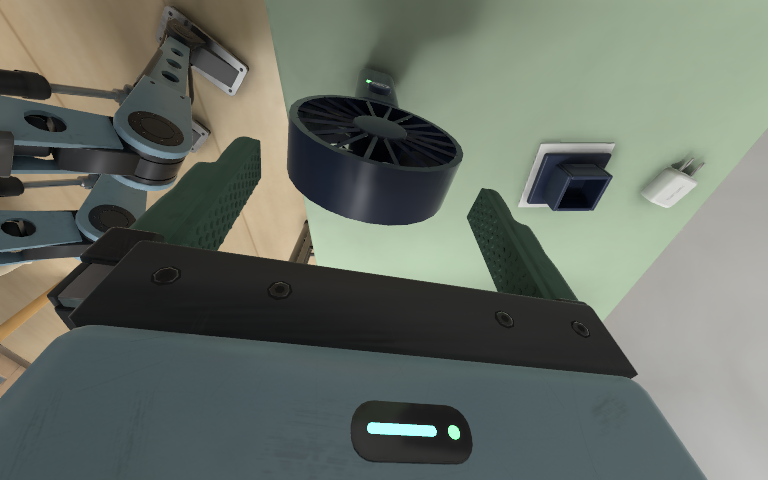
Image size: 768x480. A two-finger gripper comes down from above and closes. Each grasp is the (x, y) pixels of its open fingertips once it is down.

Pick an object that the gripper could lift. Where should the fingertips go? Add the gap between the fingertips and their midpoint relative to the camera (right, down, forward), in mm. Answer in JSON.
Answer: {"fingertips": [[357, 80], [359, 223]], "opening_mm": 82, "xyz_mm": [-14, -42, 160]}

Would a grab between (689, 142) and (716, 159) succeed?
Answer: No

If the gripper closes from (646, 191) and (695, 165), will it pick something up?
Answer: No

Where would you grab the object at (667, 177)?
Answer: [[645, 203], [699, 150]]

